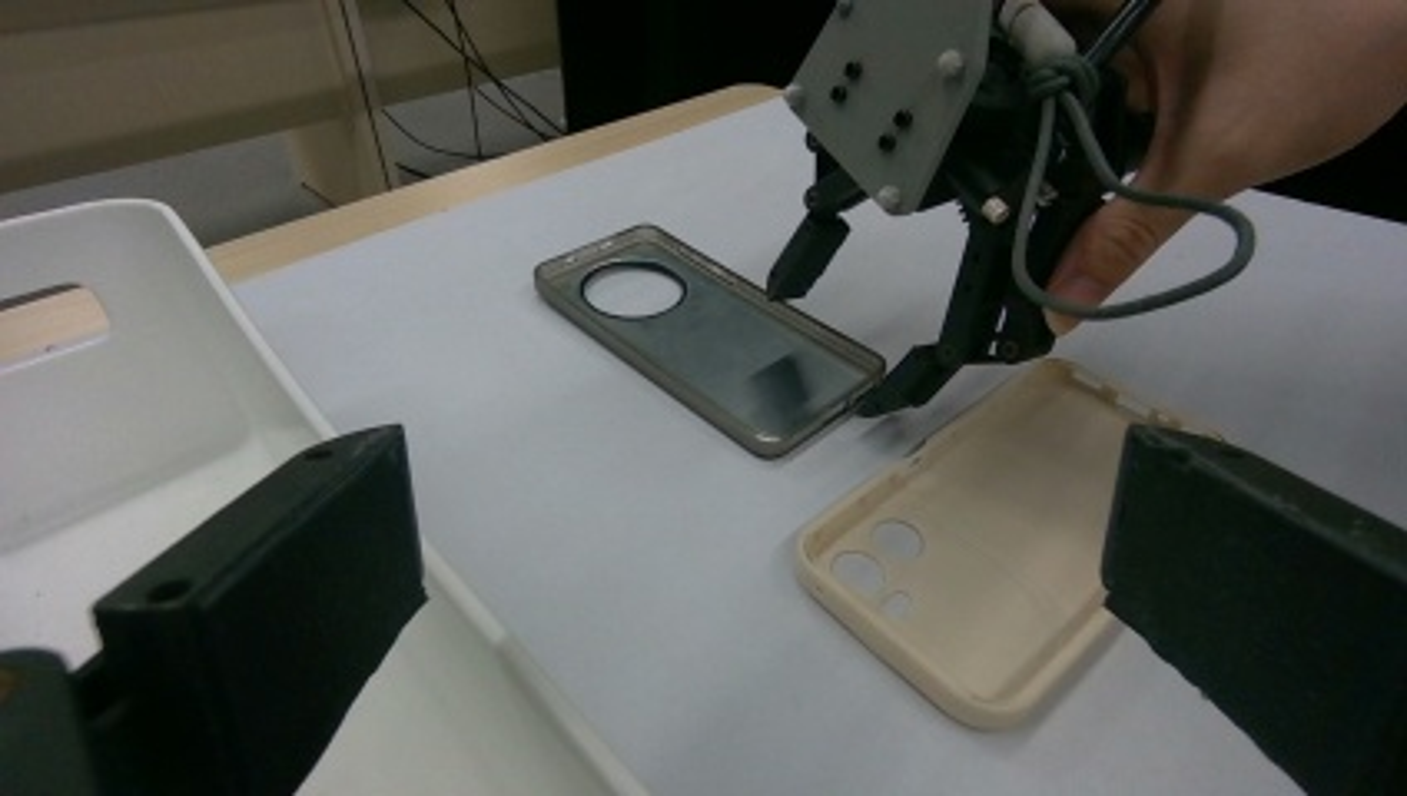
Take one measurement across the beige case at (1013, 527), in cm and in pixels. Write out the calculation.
Actual span ≈ 8.4 cm
Edge pixels: (928, 442), (1109, 623)
Span in pixels = √((1109 − 928)² + (623 − 442)²) = 256 px
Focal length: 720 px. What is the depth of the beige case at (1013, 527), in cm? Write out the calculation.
Distance = focal length × actual span / span in pixels = 720 × 8.4 / 256 = 23.6 cm
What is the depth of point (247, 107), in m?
1.410
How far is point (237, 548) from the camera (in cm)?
6.0
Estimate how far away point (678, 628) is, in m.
0.218
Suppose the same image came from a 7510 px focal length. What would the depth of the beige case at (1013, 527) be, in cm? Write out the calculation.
Distance = focal length × actual span / span in pixels = 7510 × 8.4 / 256 = 246.4 cm
